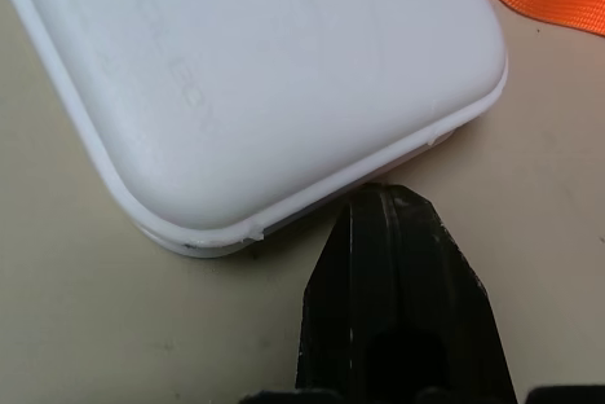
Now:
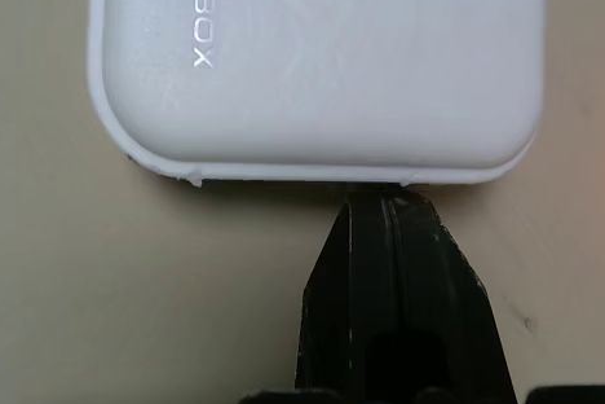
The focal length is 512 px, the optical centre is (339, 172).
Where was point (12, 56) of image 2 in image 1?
out of view
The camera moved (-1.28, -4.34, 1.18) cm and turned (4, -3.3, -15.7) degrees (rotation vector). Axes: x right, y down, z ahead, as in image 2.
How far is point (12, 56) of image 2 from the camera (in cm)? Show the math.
Same point in image 1: out of view, so can't triangulate
Depth by eye ≈ 9.9 cm
